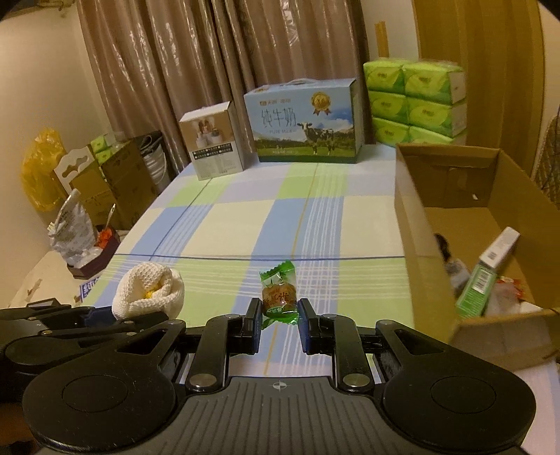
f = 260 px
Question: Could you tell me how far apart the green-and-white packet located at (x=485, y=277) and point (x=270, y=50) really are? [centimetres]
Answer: About 151.8 centimetres

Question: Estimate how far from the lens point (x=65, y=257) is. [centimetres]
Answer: About 93.9 centimetres

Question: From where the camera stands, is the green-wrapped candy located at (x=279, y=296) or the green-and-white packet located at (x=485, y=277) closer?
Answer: The green-wrapped candy

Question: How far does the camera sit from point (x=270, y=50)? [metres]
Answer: About 1.206 metres

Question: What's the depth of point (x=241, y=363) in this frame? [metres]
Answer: About 0.299 metres

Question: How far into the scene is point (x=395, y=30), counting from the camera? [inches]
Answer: About 23.8 inches

